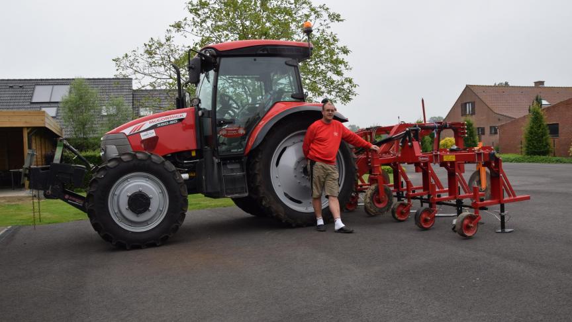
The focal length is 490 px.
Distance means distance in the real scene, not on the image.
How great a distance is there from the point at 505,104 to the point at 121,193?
159 ft

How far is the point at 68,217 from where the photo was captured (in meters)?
9.57

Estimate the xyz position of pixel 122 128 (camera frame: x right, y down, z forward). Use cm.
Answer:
(-215, -42, 647)

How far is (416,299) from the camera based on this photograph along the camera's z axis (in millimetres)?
3713

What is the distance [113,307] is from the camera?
3.80 m

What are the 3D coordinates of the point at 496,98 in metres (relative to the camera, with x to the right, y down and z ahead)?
(20.74, -6.15, 48.25)

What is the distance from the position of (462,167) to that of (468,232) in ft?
7.70

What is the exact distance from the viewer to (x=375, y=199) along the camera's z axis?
7227mm

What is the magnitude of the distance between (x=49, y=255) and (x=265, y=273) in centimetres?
291

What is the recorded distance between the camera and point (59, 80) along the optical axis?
3281 centimetres

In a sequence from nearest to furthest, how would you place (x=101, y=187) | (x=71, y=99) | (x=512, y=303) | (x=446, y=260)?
(x=512, y=303), (x=446, y=260), (x=101, y=187), (x=71, y=99)

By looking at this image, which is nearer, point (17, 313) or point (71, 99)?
point (17, 313)

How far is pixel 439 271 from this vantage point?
4445mm

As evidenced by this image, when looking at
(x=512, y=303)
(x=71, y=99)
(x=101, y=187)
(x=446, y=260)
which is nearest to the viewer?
(x=512, y=303)

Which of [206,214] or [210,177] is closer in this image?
[210,177]

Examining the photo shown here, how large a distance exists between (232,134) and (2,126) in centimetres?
1381

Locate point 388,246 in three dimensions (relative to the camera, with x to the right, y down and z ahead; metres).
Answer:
(1.17, 0.97, 5.58)

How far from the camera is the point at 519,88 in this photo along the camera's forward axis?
49.7 meters

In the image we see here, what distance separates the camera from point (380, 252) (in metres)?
5.27

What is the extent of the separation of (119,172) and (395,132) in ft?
13.8

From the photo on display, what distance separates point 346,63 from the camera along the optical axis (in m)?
19.5

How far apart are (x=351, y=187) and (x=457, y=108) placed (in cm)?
4899

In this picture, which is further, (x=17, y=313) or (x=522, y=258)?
(x=522, y=258)
